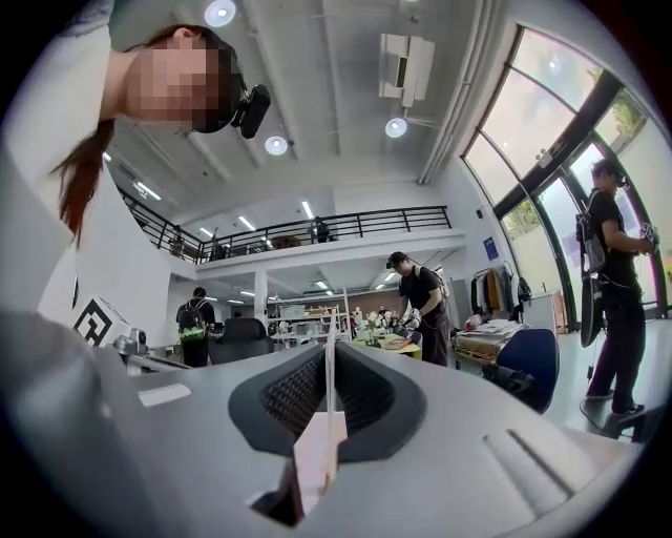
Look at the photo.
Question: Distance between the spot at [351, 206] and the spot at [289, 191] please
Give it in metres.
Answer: 2.04 metres

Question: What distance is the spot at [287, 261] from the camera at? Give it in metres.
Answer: 3.75 metres

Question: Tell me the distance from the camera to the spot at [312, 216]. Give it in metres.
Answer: 6.90 metres

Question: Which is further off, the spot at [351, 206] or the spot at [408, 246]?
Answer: the spot at [351, 206]

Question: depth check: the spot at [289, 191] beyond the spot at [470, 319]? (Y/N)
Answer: Y

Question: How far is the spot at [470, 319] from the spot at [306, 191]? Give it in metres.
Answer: 5.27 metres

